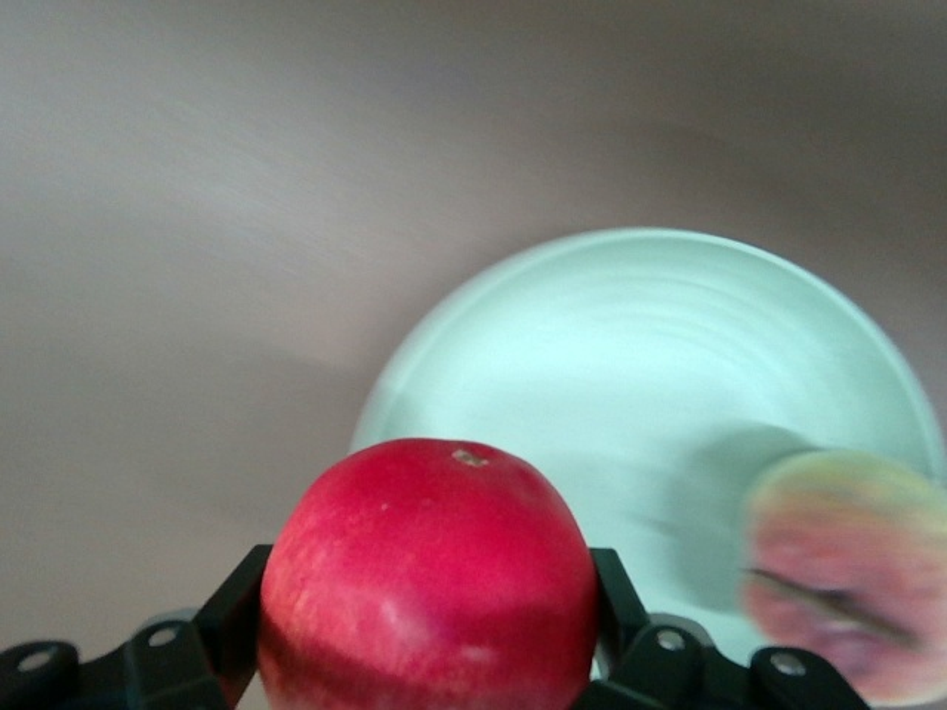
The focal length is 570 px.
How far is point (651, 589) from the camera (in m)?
0.244
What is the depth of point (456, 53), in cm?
23.1
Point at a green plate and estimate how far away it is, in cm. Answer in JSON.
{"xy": [648, 363], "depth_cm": 23.6}
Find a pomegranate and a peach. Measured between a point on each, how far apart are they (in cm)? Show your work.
Pomegranate: at (429, 577), depth ≈ 11.3 cm
Peach: at (847, 525), depth ≈ 18.3 cm
Gap in the image plane ≈ 12.9 cm
Depth gap = 18.3 - 11.3 = 7.0 cm
Distance = sqrt(gap in the image plane^2 + depth gap^2) = sqrt(12.9^2 + 7.0^2) = 14.7 cm
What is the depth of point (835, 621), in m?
0.182
